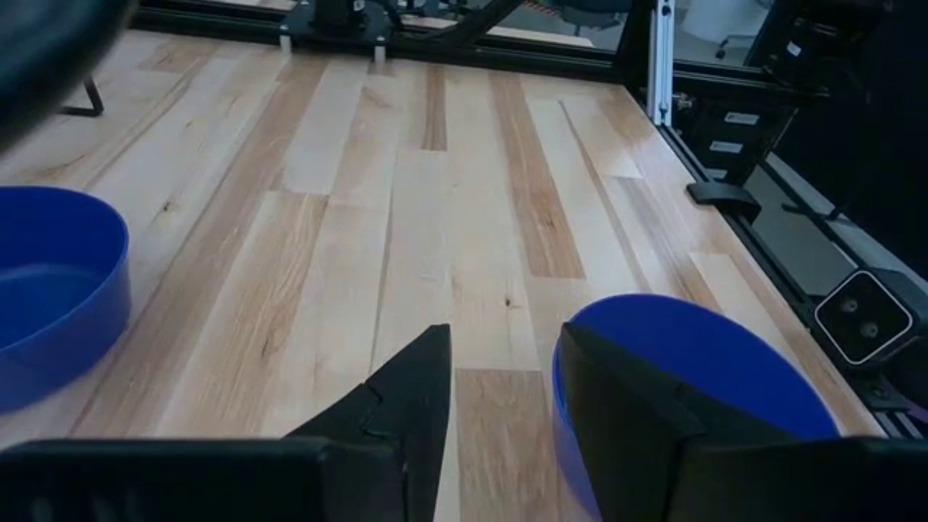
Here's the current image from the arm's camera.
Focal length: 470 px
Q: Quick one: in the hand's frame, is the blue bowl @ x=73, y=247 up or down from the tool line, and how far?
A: down: 2.2 centimeters
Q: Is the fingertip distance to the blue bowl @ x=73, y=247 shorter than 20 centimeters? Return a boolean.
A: false
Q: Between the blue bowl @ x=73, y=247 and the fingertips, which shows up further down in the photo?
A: the fingertips
